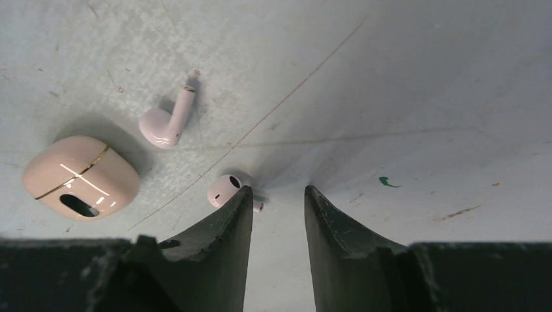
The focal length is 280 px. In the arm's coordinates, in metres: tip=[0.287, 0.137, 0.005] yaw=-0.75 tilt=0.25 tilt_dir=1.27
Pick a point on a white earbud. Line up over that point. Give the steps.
White earbud: pixel (226, 185)
Spot straight below the gripper: (277, 187)
Error right in the picture ≈ -0.026 m
Error up in the picture ≈ 0.004 m
Picture right, in the arm's axes = (cos(yaw), sin(yaw)) = (cos(-0.75), sin(-0.75)) = (0.732, -0.682)
Picture up, in the arm's axes = (-sin(yaw), cos(yaw)) = (0.682, 0.732)
Move = error right * picture right + error up * picture up = -0.026 * (0.732, -0.682) + 0.004 * (0.682, 0.732) = (-0.016, 0.021) m
Goal = tip + move = (0.287, 0.137) + (-0.016, 0.021) = (0.271, 0.158) m
Distance to move = sqrt((-0.016)^2 + 0.021^2) = 0.026 m
Lined up already (within 0.02 m)? 0.026 >= 0.02, so no
